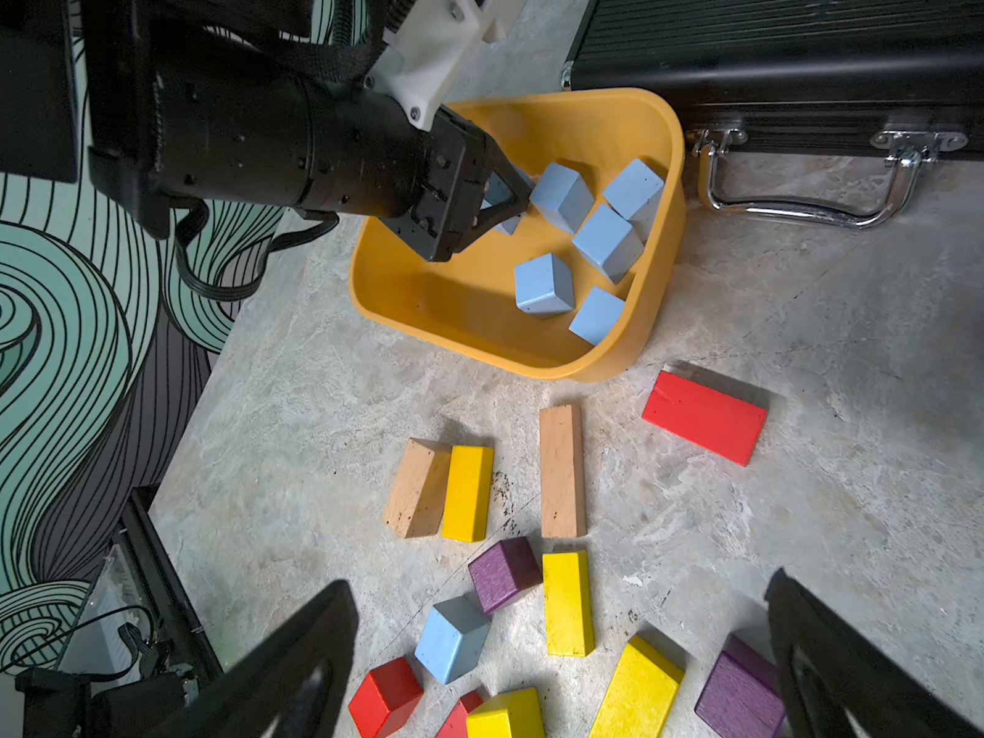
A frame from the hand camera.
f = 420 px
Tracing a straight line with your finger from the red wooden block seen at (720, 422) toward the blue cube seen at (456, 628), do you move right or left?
left

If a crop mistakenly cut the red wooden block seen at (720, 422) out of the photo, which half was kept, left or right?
left

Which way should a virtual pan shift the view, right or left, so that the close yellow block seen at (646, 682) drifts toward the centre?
right

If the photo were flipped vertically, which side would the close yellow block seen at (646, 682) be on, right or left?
right

